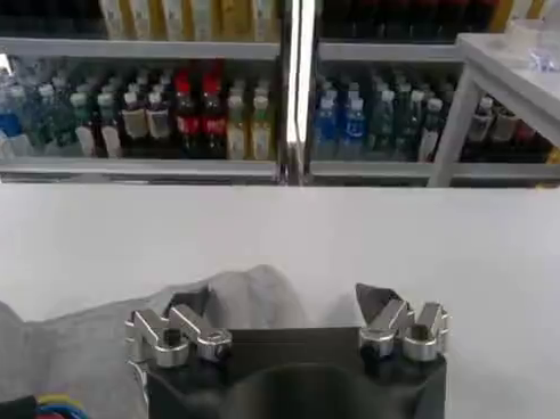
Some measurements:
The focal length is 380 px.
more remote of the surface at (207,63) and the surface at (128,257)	the surface at (207,63)
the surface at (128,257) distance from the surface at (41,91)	1005 mm
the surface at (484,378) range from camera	185 mm
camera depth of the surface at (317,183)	1080 mm
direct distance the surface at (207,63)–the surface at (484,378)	1134 mm
